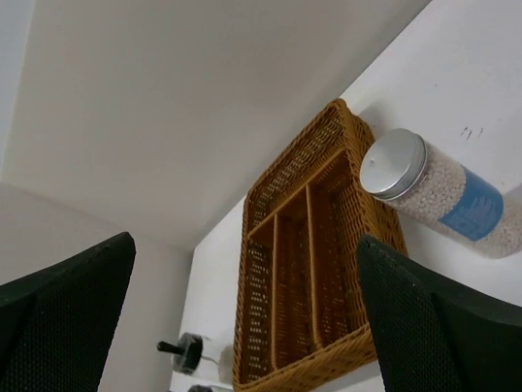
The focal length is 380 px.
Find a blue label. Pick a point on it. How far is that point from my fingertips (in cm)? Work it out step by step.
Where the fingertips would meet: pixel (243, 242), depth ≈ 14.9 cm
Blue label: pixel (475, 215), depth ≈ 30.0 cm
Forward = object depth - fingertip depth = 30.0 - 14.9 = 15.1 cm
Right of the fingertips ≈ 17.8 cm
Down from the fingertips ≈ -0.1 cm
Distance = √(forward² + right² + down²) = √(15.1² + 17.8² + (-0.1)²) = 23.3 cm
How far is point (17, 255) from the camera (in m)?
0.91
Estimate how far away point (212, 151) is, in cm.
89.0
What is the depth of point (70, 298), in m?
0.10
